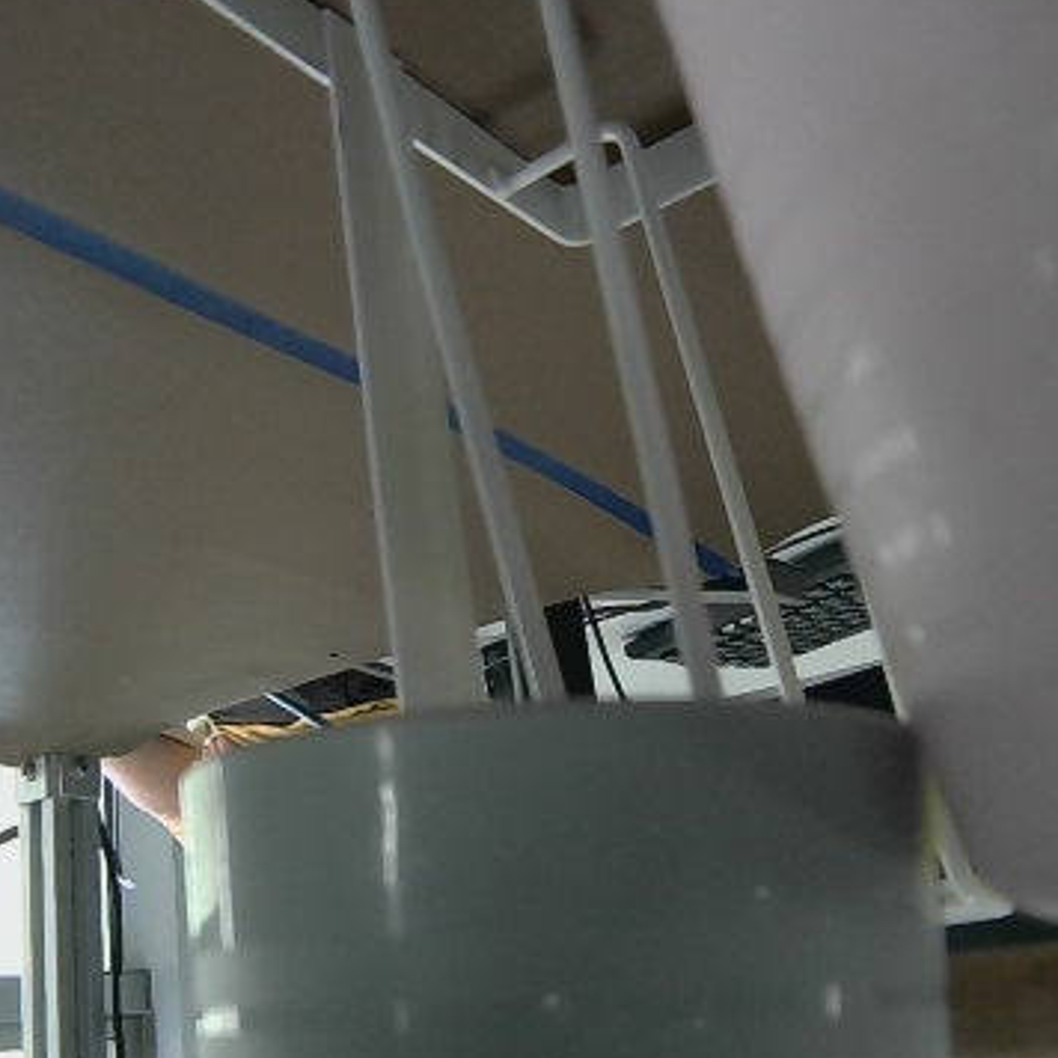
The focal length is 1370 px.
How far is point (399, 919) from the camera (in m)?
0.10
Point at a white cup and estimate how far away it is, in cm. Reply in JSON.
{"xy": [575, 1029], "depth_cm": 9.2}
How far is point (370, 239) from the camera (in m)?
0.22
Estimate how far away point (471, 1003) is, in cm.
9.3
